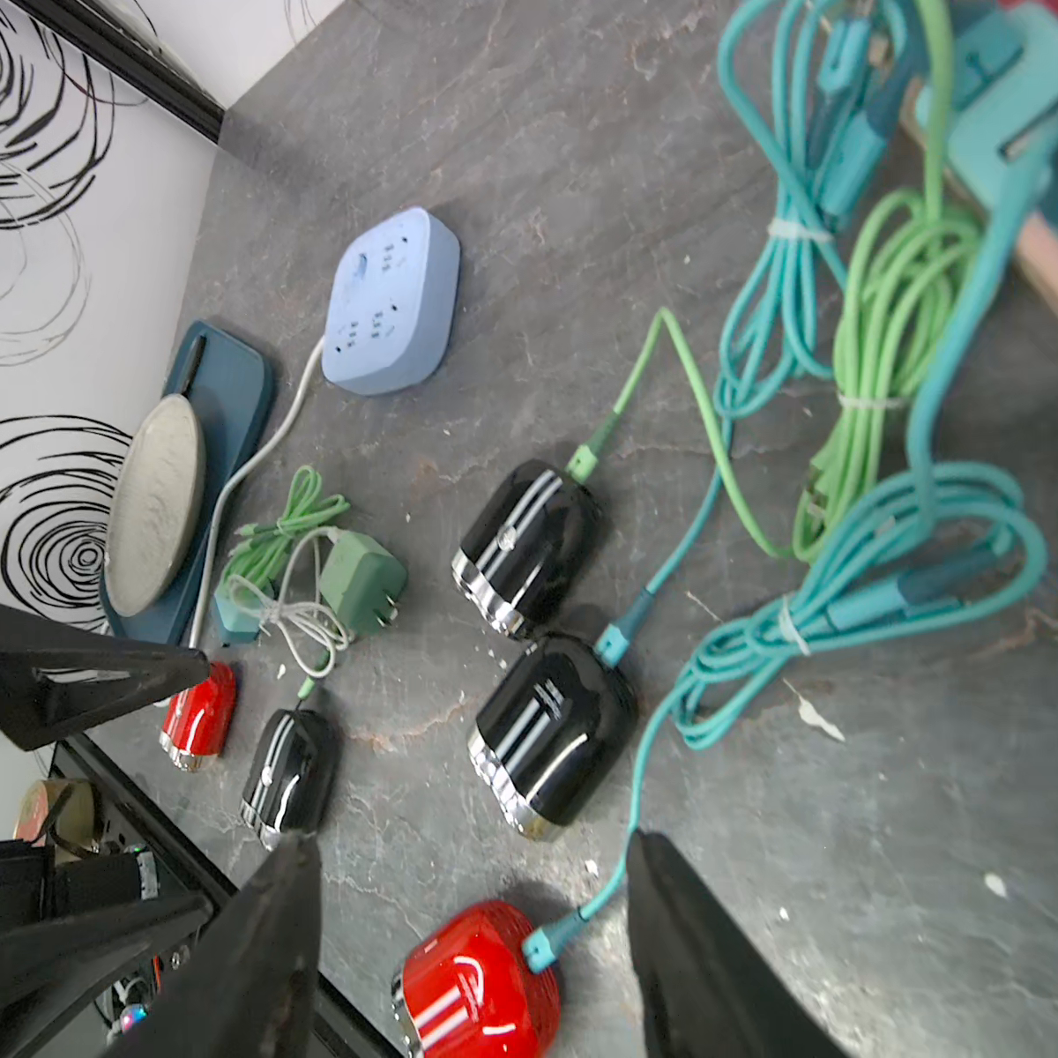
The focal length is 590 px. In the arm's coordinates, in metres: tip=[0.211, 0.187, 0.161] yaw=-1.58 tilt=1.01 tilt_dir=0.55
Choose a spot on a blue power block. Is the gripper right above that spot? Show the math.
Blue power block: pixel (395, 280)
Where the gripper would land: (761, 803)
Error right in the image ~ -0.160 m
Error up in the image ~ 0.266 m
Image right, in the arm's axes = (cos(yaw), sin(yaw)) = (cos(-1.58), sin(-1.58)) = (-0.009, -1.000)
Image up, in the arm's axes = (-sin(yaw), cos(yaw)) = (1.000, -0.009)
Move = error right * image right + error up * image up = -0.160 * (-0.009, -1.000) + 0.266 * (1.000, -0.009) = (0.267, 0.158) m
Target = tip + move = (0.211, 0.187) + (0.267, 0.158) = (0.478, 0.345) m
Distance to move = sqrt(0.267**2 + 0.158**2) = 0.310 m
Lined up (within 0.02 m)? 0.310 >= 0.02, so no
